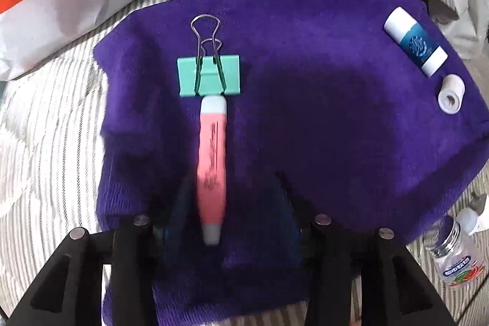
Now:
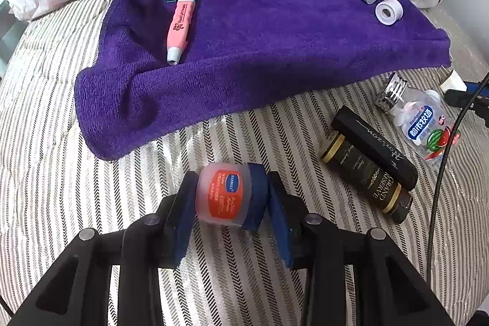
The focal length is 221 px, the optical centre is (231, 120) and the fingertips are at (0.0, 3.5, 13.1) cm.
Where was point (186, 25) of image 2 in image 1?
[222, 174]
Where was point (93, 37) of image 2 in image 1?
[85, 140]
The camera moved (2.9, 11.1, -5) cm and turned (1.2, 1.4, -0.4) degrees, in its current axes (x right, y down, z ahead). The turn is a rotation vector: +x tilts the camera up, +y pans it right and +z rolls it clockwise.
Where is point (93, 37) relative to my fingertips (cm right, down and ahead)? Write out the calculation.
Same point in image 1: (85, 140)
Lens distortion: too large to triangulate
Depth by eye: about 18.8 cm
Right of the camera: about -14.5 cm
Down from the camera: about -8.7 cm
From the fingertips = (right, down, depth) - fingertips = (-14.5, -8.7, 18.8) - (0.0, 3.5, 13.1) = (-14.5, -12.2, 5.7) cm
Would the fingertips close on that exact spot? no
